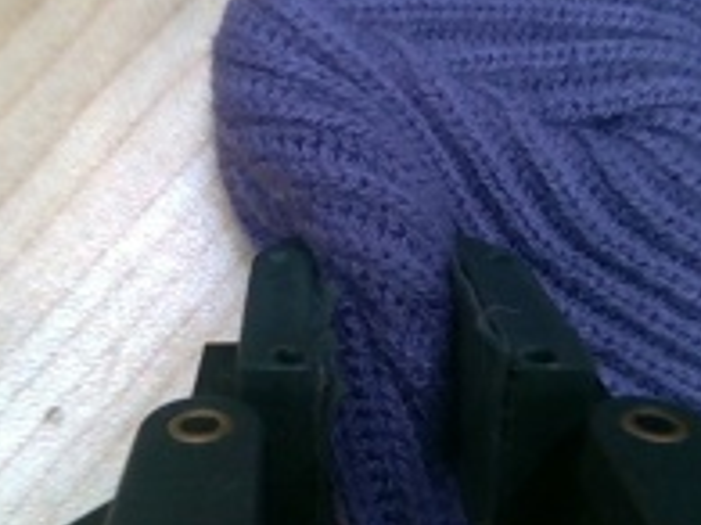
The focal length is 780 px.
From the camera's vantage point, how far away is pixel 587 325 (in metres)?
0.107

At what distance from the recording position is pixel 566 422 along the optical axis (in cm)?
7.7

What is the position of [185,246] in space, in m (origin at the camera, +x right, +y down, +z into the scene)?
(-0.025, -0.002, 0.117)

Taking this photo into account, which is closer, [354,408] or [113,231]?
[354,408]

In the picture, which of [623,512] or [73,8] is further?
[73,8]

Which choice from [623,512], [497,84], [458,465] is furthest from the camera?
[497,84]

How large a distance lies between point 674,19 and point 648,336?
0.166 ft

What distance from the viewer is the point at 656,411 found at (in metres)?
0.074

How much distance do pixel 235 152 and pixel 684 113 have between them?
0.065m

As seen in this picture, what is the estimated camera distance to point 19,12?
0.119 meters

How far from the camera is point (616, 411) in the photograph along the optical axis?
7.4cm

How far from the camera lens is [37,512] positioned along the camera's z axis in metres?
0.107

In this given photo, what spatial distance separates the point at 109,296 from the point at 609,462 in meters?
0.075

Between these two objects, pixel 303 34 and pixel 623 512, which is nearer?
pixel 623 512

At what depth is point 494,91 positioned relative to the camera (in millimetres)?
111

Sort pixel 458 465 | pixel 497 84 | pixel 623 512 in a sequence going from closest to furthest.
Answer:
pixel 623 512
pixel 458 465
pixel 497 84

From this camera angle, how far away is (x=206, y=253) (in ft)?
0.385

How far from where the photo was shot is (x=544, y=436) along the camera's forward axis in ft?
0.255

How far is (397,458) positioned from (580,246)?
4.0 centimetres

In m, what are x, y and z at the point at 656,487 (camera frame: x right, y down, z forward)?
(0.024, 0.018, 0.064)

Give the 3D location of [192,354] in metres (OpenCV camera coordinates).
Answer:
(-0.023, 0.014, 0.114)

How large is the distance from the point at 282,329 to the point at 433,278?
22mm
